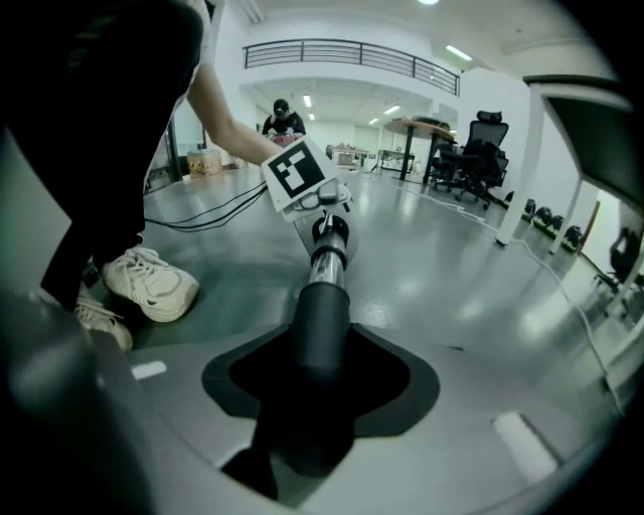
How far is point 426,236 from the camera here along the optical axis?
1.457 ft

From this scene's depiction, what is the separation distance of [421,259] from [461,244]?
23.8 cm

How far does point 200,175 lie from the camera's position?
6.124ft

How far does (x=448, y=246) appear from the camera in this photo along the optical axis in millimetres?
396

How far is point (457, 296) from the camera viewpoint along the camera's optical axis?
240 mm

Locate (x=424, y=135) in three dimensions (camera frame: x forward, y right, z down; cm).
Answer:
(152.7, 136.6, -161.8)

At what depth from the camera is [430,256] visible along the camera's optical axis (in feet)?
1.150

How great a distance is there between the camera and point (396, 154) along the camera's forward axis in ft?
11.335

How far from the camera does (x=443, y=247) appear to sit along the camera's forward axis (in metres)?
0.390

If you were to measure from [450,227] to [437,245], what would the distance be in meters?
0.238

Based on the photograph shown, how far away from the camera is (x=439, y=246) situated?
39.5 centimetres

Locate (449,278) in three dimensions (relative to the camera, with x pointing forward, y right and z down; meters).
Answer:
(0.284, 0.282, 0.053)

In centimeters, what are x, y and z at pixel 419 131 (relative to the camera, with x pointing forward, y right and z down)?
(141.9, 120.7, -155.4)

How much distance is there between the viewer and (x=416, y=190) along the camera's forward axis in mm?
1182
